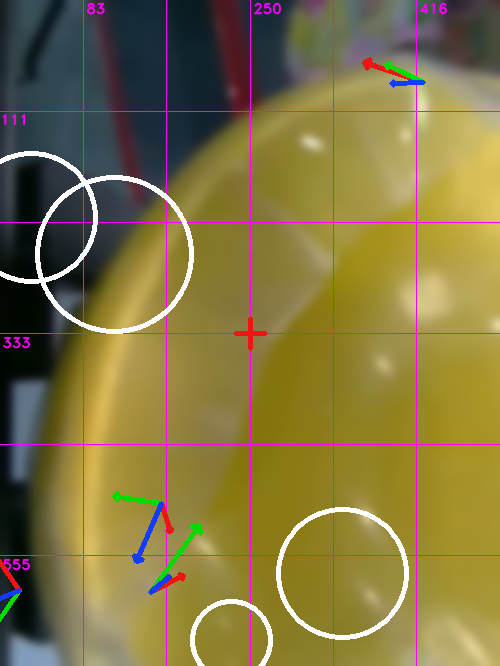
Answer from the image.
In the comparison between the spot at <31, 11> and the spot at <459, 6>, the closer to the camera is the spot at <459, 6>.
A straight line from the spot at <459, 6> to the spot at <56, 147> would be 775 mm long.
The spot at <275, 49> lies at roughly 614 mm from the camera.
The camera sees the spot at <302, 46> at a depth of 583 mm.
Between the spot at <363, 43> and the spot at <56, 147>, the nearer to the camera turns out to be the spot at <363, 43>.
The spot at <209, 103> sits 978 mm from the camera.
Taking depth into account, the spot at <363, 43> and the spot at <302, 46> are 100 mm apart.
